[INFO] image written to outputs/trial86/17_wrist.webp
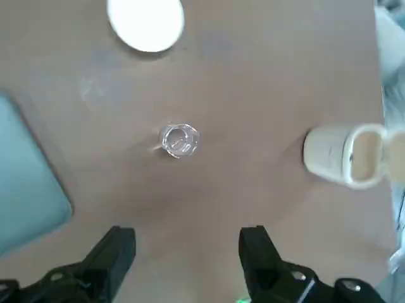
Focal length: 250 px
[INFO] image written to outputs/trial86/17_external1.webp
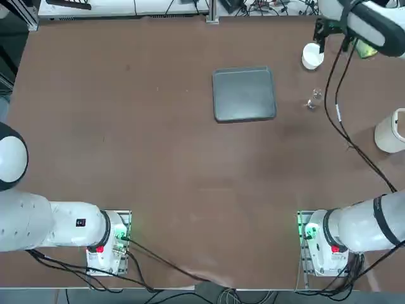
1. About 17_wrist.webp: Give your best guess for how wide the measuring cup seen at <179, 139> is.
8 centimetres
